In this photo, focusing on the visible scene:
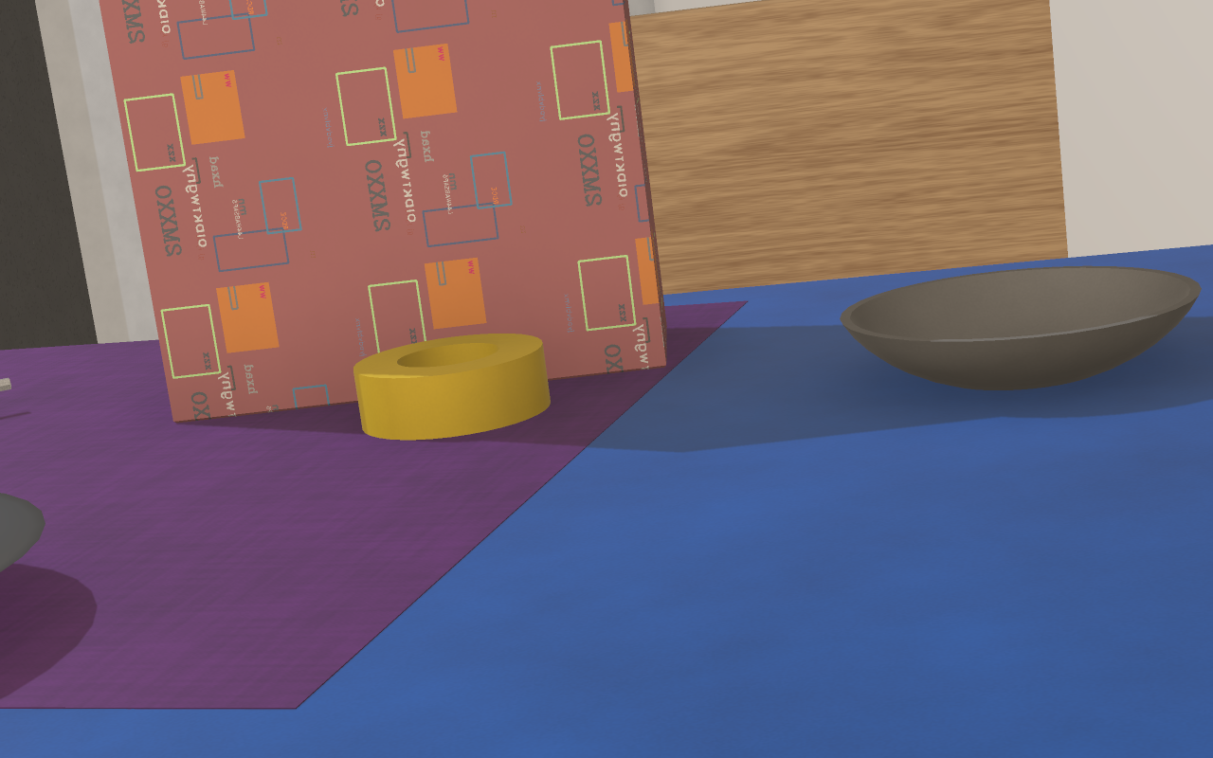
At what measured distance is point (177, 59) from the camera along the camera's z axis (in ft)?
2.018

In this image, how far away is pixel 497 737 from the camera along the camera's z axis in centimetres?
34.7

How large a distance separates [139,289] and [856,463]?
3870 millimetres

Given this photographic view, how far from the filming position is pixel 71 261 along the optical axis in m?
3.825

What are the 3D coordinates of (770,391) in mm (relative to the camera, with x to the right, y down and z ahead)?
(49, 4, 582)

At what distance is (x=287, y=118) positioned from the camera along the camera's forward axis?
2.028 ft

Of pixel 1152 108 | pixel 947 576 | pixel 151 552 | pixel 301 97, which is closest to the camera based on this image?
pixel 947 576

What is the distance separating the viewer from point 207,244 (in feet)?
2.060

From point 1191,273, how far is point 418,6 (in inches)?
11.19

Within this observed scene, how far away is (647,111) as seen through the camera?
219.4 cm

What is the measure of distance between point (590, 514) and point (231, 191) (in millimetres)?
209

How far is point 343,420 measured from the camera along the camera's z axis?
615 millimetres

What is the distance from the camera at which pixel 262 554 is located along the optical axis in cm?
47.8

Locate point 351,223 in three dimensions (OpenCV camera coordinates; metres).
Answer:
(-0.082, -0.050, 0.625)

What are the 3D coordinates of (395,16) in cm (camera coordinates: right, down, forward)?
(-6.6, -11.4, 61.0)

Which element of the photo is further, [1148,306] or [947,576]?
[1148,306]

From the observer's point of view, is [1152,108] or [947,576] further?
[1152,108]

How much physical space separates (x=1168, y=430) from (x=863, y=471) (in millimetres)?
78

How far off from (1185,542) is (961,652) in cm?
7.2

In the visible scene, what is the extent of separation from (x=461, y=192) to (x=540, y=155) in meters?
0.028

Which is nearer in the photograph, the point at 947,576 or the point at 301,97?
the point at 947,576

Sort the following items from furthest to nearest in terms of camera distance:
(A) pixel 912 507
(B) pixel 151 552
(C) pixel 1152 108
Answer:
(C) pixel 1152 108 > (B) pixel 151 552 > (A) pixel 912 507

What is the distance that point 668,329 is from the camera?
695mm
